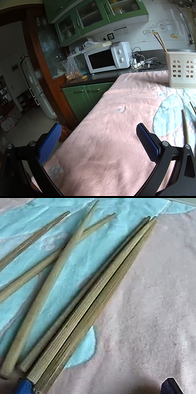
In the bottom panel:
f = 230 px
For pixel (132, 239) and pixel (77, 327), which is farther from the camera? pixel (132, 239)
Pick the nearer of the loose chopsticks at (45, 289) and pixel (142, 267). the loose chopsticks at (45, 289)
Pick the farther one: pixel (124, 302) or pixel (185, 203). pixel (185, 203)
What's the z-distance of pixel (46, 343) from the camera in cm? 14.0 centimeters
